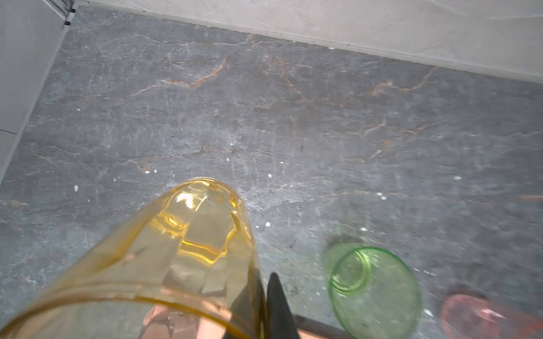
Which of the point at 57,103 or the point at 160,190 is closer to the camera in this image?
the point at 160,190

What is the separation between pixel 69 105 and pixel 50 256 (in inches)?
9.85

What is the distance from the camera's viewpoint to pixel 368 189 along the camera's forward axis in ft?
0.992

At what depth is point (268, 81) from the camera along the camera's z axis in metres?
0.338

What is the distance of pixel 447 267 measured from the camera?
282mm

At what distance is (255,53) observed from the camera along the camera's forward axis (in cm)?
34.7

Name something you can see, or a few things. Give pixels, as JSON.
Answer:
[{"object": "yellow-amber glass", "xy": [193, 254]}, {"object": "pink glass", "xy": [480, 322]}, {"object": "green glass", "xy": [372, 294]}]

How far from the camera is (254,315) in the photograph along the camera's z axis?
2.94 inches

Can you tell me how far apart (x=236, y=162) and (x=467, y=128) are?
13.82 inches

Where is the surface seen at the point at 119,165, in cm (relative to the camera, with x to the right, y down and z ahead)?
(-26.0, -0.6, 32.8)

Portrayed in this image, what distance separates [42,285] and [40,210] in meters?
0.115

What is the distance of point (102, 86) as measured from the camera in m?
0.355

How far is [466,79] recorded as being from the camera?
322mm

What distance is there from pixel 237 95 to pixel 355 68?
200 millimetres

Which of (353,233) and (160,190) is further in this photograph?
(160,190)

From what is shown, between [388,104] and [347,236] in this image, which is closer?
[347,236]

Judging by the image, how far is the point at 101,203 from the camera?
1.050ft

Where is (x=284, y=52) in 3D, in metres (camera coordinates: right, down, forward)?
(0.021, -0.190, 0.345)
